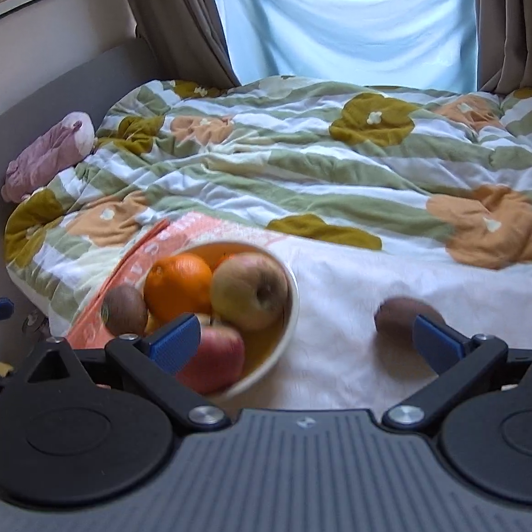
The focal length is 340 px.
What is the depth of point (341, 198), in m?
0.746
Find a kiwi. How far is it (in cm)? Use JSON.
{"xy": [123, 310], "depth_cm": 29.0}
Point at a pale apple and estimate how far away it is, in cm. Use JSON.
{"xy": [250, 287], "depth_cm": 29.1}
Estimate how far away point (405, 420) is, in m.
0.056
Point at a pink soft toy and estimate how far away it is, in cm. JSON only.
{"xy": [67, 143], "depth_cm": 91.3}
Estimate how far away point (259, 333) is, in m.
0.320
